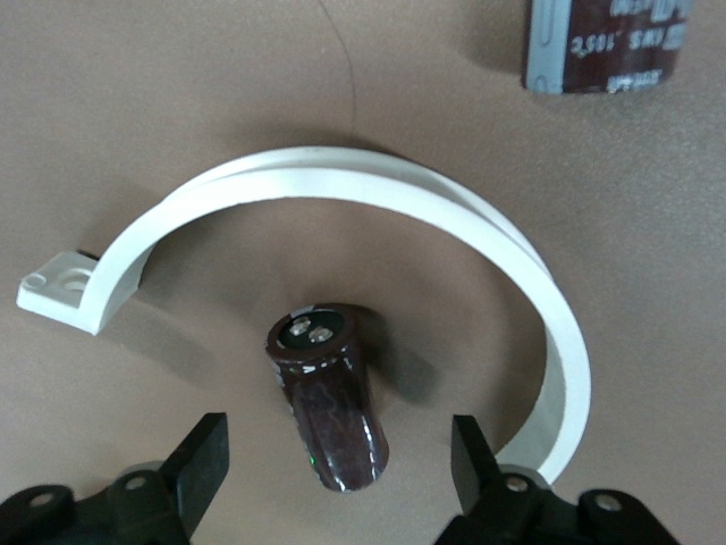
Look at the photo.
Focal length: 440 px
Input: I need the 3D location of the white curved clamp in the camera's coordinate frame (x right, y down, z forward). What is it in centimetres?
Output: (-0.6, -2.1, 10.4)
Input: Express the location of the dark brown electrolytic capacitor relative to the camera as a 3D vector in centimetres, with the axes being x right, y down, z forward.
Output: (-1.2, 4.2, 13.8)
